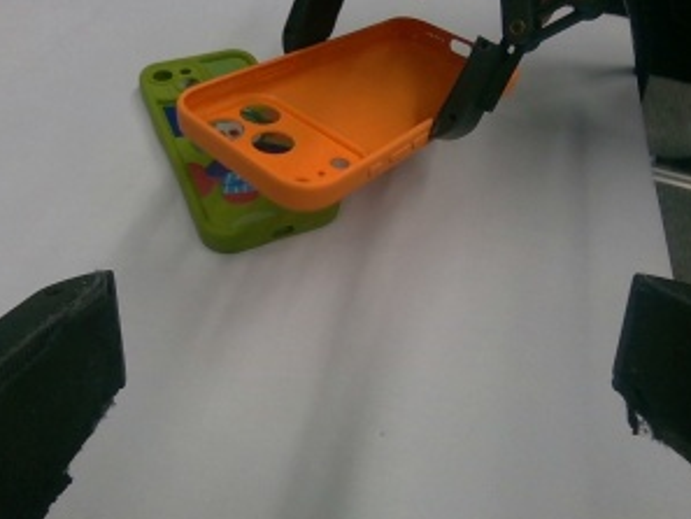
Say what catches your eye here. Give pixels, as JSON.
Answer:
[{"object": "green phone case", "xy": [215, 175]}]

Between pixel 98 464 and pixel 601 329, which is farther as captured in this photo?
pixel 601 329

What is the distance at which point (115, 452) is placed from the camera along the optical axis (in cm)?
18.4

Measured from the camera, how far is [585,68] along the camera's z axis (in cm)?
37.9

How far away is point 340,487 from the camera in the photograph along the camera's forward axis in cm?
18.8

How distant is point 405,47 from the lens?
0.851 feet

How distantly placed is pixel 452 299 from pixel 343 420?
0.263 feet

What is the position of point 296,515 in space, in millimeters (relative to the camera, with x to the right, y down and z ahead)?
(-18, 92, 180)

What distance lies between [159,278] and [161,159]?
80mm

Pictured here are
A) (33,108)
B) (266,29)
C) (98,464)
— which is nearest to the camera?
(98,464)

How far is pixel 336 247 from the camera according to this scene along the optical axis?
0.831 ft

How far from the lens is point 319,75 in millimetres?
229

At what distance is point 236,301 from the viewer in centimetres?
22.8

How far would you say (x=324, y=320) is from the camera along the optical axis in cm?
22.9

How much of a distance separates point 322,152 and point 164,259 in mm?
98

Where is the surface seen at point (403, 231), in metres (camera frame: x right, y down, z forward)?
(0.030, -0.015, 0.265)

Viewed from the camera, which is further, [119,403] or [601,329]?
[601,329]

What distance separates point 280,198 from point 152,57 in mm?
224
